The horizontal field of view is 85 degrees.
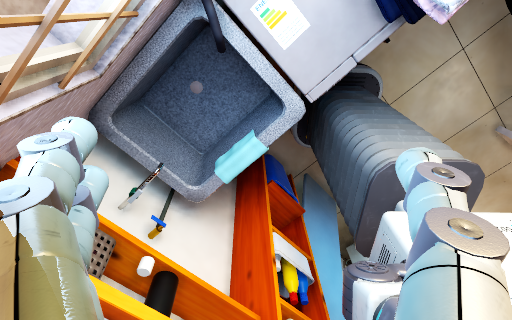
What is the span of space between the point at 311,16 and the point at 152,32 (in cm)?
46.3

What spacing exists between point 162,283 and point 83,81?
527mm

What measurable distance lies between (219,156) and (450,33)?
154.5 centimetres

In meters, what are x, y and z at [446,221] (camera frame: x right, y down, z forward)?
(0.054, 0.017, 0.080)

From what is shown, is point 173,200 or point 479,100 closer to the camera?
point 173,200

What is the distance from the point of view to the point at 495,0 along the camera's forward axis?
1.553m

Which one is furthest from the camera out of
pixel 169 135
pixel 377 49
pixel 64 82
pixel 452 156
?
pixel 377 49

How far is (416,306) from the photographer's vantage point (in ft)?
0.195

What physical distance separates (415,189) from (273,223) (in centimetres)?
160.3

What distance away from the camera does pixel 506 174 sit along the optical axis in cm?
210.3

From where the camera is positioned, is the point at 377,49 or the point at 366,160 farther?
the point at 377,49

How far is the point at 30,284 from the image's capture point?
0.150ft

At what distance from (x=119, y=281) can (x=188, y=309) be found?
22.1 centimetres

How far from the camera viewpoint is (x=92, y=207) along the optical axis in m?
0.110

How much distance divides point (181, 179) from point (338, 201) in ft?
1.958

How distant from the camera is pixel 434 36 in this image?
1.633 metres

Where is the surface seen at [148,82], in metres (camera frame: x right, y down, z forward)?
(-0.381, -0.275, 0.998)

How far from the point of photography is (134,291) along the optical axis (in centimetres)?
81.0

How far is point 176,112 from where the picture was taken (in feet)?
3.809

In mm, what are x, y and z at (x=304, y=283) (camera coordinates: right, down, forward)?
(205, 523, 1192)

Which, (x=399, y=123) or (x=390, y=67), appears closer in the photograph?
(x=399, y=123)

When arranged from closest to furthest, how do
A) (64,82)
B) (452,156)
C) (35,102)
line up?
(35,102)
(64,82)
(452,156)

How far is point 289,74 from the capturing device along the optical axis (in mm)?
888
